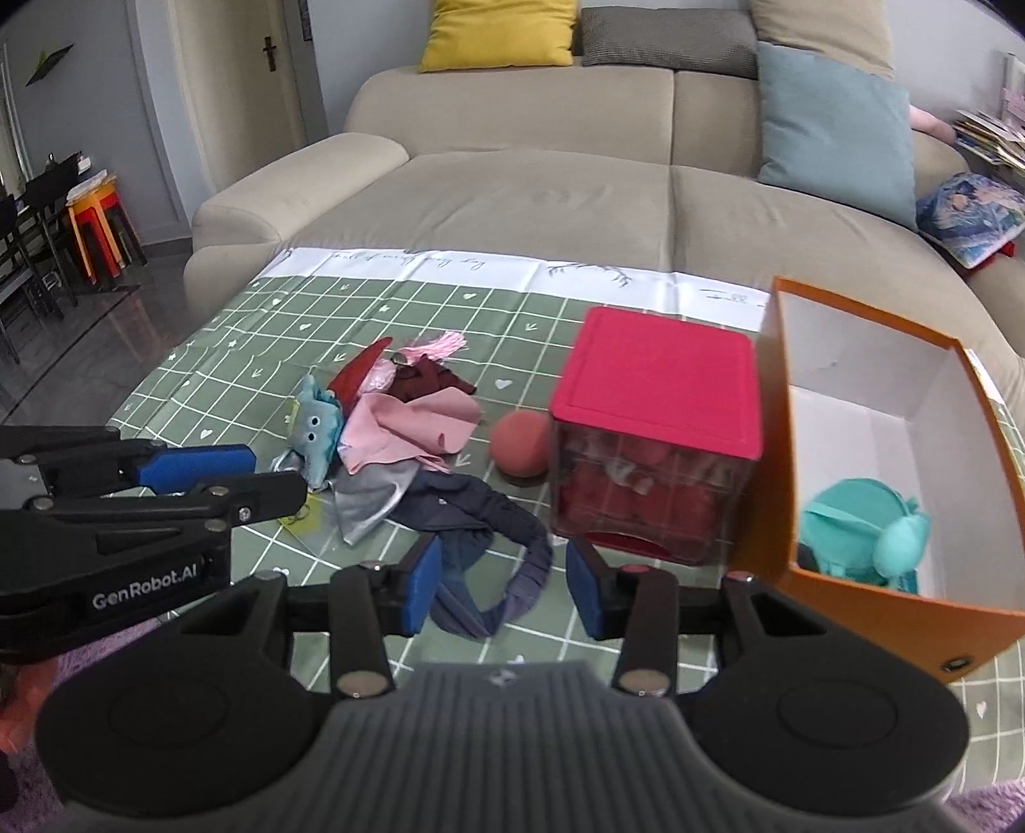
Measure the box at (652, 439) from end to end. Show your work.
Physical size ≈ 15.5 cm
Edge pixels: (629, 550), (678, 320)
Apparent size = √((678 − 629)² + (550 − 320)²) = 235 px
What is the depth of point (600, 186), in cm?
79.1
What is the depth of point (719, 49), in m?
0.819
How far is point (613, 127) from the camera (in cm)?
99.5
